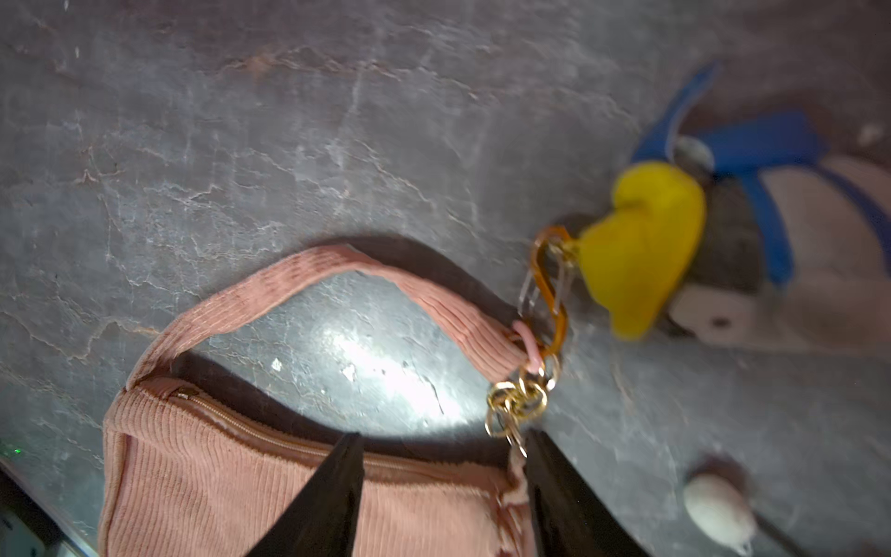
From the fingertips, the nearer of the yellow decoration at column 635, row 252 and the bag at column 205, row 474 is the yellow decoration.
